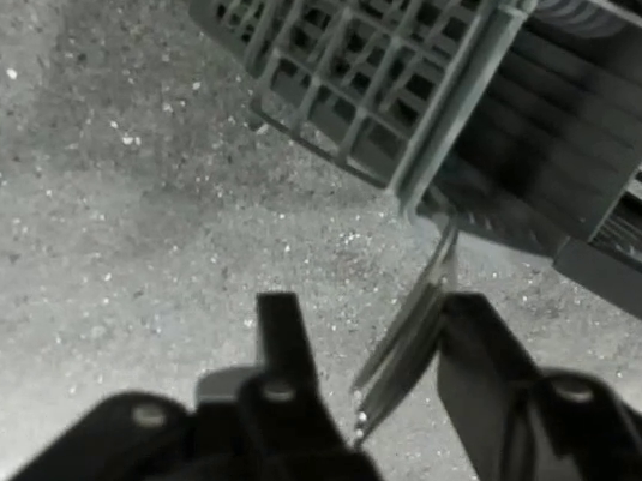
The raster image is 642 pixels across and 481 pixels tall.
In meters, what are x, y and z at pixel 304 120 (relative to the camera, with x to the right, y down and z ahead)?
(-0.005, -0.031, 0.226)

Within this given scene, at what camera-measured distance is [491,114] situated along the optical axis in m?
0.28

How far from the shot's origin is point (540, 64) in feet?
0.87

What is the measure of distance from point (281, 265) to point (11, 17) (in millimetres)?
160

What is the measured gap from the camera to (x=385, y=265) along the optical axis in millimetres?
406

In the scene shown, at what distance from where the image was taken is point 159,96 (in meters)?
0.29

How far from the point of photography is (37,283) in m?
0.30

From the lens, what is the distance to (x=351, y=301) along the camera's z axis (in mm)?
406

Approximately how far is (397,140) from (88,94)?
110mm

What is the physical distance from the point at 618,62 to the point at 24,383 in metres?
0.23

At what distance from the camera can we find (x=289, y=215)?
351 millimetres

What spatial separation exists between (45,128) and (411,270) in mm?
203

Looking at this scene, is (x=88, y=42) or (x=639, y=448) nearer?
(x=639, y=448)

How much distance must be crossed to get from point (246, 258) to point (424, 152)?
16.2 cm

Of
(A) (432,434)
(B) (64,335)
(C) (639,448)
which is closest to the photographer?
(C) (639,448)

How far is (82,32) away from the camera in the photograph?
25.8 cm

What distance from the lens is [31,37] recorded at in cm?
24.9

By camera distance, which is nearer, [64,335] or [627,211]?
[627,211]

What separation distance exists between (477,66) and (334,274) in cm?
20.4

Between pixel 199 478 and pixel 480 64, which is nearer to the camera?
pixel 199 478

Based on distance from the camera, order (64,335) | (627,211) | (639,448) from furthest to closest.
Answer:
1. (64,335)
2. (627,211)
3. (639,448)

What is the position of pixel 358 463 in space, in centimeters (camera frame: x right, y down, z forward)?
(0.4, 2.6, 10.3)

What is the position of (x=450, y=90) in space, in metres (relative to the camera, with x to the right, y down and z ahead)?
(0.027, -0.032, 0.196)
